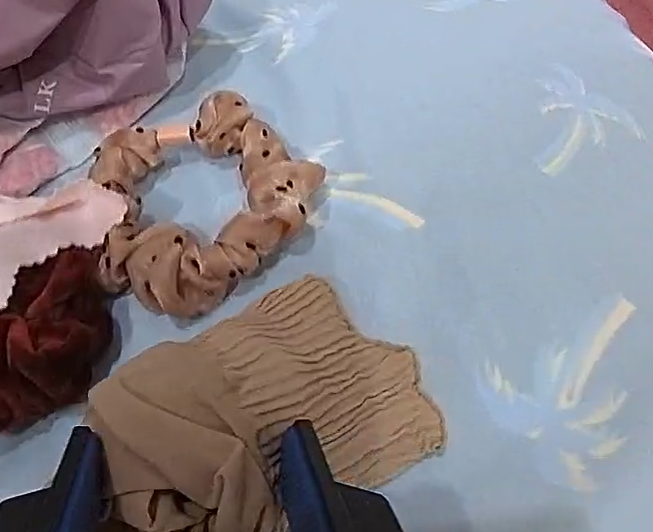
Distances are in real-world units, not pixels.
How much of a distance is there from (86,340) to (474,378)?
3.89 inches

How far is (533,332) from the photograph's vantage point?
15.3 cm

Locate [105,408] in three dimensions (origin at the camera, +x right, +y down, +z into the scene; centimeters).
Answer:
(-4.4, 2.8, 11.5)

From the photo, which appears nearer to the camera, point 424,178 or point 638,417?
point 638,417

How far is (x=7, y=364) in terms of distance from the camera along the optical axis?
0.455ft

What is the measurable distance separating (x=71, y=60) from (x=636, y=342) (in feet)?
0.622

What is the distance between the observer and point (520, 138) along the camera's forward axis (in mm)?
189

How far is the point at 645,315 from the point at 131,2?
0.172 metres

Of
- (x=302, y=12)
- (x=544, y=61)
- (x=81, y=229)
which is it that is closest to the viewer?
(x=81, y=229)

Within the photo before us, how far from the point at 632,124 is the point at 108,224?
0.172 m

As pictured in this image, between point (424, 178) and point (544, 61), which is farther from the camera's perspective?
point (544, 61)

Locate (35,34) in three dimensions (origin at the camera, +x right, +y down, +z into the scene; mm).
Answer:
(-87, -74, 167)

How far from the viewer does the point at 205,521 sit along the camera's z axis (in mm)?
113

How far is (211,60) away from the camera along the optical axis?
0.224 metres

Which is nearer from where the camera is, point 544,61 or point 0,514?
point 0,514

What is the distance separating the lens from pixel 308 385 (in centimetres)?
13.2

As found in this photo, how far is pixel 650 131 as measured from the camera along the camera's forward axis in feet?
0.617

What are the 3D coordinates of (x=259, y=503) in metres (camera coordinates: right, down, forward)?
(-0.012, 0.047, 0.115)

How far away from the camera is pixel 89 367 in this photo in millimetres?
153

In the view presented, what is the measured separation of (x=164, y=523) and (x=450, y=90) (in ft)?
0.531

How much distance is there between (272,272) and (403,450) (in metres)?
0.061

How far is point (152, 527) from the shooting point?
0.108 meters

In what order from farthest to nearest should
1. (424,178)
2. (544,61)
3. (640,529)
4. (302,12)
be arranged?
(302,12) → (544,61) → (424,178) → (640,529)
